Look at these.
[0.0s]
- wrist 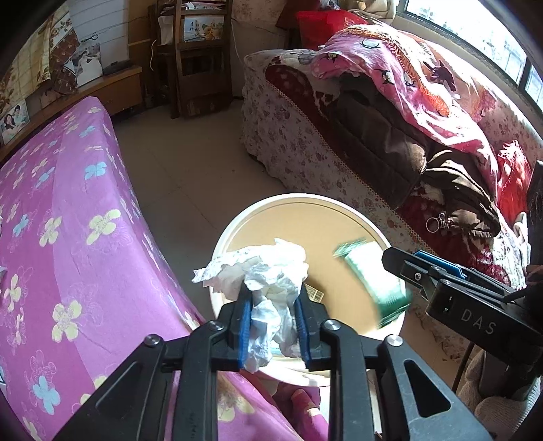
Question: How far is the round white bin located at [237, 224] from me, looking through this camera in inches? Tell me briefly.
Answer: Estimated at 10.4 in.

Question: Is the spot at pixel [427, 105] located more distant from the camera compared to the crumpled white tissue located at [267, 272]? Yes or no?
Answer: yes

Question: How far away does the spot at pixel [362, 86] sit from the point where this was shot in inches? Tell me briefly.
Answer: Looks like 13.1 in.

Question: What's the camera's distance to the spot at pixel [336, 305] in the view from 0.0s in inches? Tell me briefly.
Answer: Approximately 16.3 in.

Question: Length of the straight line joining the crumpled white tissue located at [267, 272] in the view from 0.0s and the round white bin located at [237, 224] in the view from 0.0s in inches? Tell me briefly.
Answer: Straight line: 6.5 in.

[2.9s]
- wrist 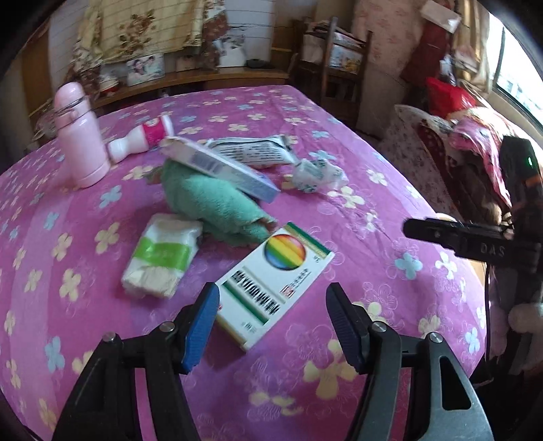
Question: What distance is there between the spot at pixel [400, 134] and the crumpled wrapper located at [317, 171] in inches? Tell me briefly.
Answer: Approximately 33.2 in.

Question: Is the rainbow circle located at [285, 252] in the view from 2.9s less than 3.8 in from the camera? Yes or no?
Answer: no

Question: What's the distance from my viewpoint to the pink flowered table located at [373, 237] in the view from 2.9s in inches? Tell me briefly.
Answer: Its depth is about 8.6 in.

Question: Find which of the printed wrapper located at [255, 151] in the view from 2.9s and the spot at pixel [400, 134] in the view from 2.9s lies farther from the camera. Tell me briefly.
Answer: The spot at pixel [400, 134] in the view from 2.9s is further away.

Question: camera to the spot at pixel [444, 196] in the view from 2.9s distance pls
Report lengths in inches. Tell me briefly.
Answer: The depth is 23.6 in.

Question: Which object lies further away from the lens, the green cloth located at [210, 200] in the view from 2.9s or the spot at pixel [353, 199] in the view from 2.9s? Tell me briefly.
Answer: The spot at pixel [353, 199] in the view from 2.9s is further away.

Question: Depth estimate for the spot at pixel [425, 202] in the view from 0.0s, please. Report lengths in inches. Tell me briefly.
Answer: It's 14.3 in away.

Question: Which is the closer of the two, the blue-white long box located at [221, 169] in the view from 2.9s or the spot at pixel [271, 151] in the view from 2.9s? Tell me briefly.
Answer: The blue-white long box located at [221, 169] in the view from 2.9s.

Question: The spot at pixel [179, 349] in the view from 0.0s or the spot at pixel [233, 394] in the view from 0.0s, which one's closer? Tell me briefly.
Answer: I'd say the spot at pixel [179, 349] in the view from 0.0s.

